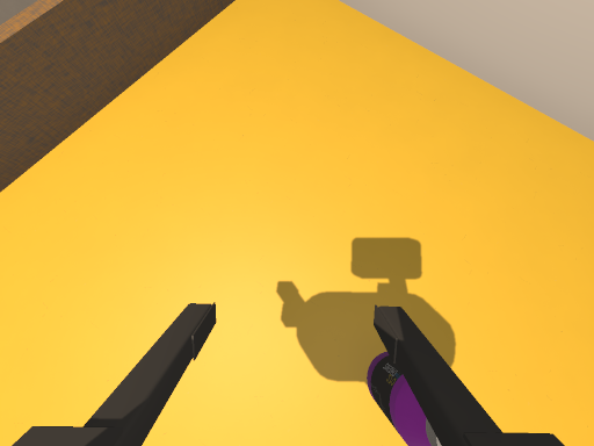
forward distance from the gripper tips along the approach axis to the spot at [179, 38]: 28.2 cm
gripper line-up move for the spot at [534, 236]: Right by 27.1 cm; up by 0.7 cm
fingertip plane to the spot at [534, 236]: 15.7 cm
